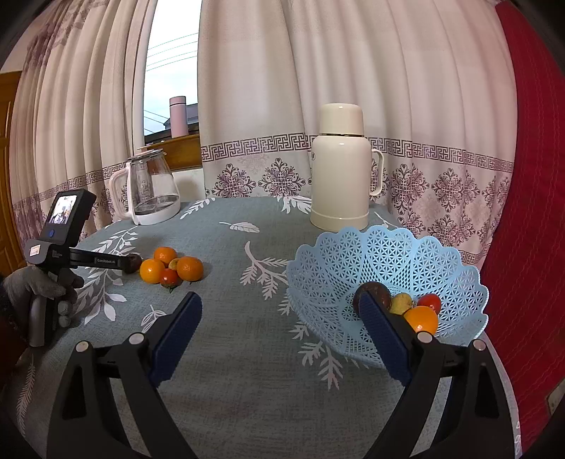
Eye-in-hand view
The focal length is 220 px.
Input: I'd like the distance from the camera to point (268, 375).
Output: approximately 15.6 cm
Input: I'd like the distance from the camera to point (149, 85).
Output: approximately 60.8 cm
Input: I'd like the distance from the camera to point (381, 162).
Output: approximately 40.9 cm
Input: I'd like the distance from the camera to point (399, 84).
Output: approximately 44.2 cm
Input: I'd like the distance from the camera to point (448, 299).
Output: approximately 18.5 cm
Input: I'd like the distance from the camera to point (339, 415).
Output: approximately 11.6 cm
